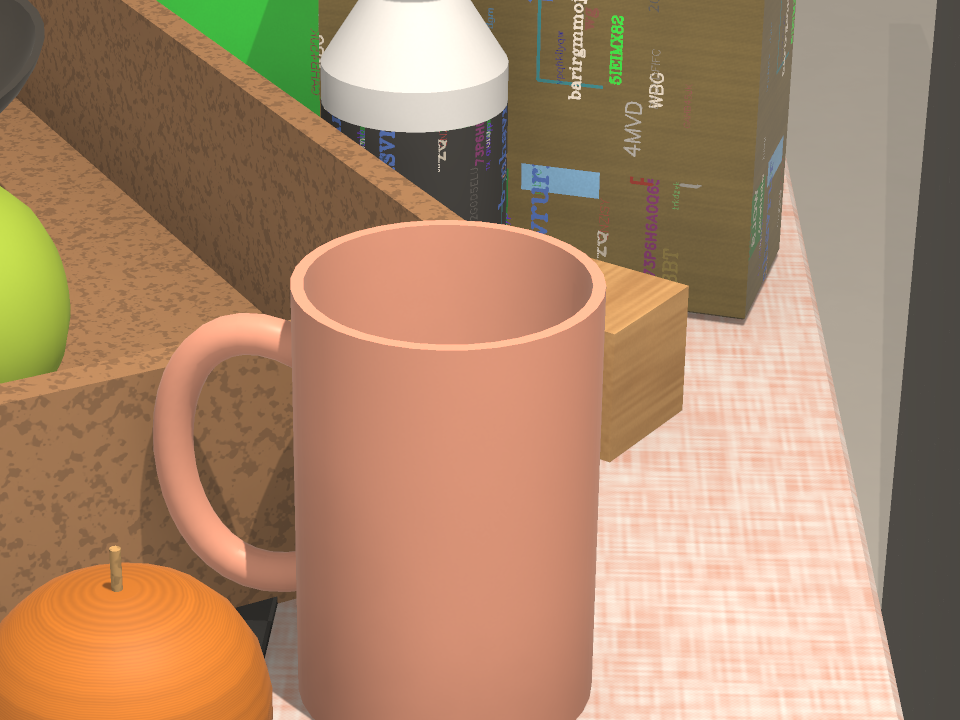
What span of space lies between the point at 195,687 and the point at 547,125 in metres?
0.317

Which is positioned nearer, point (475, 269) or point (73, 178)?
point (475, 269)

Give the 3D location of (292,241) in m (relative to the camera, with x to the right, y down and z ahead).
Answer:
(-0.057, -0.036, 0.814)

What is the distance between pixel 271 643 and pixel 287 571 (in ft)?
0.103

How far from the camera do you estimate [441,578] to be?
0.608 metres

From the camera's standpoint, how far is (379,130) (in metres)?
0.790

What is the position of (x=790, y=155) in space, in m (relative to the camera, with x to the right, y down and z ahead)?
(0.365, -0.240, 3.138)

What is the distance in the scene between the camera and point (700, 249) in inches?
33.16

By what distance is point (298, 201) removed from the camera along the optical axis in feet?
2.638

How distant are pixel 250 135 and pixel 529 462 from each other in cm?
25.7

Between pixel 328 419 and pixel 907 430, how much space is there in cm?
144.3

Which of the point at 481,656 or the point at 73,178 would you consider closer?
the point at 481,656

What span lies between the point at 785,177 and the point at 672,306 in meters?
0.204

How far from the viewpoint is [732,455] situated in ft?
2.531

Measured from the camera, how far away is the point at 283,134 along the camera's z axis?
804 millimetres

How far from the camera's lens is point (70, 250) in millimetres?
890

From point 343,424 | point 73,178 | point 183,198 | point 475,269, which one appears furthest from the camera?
point 73,178

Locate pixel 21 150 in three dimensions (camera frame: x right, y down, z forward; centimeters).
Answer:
(-16.6, -7.6, 97.0)

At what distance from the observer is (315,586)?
0.628m

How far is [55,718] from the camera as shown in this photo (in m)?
0.564

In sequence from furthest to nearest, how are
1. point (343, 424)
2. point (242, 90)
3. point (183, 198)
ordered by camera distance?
point (183, 198) → point (242, 90) → point (343, 424)

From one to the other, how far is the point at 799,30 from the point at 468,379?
3020mm
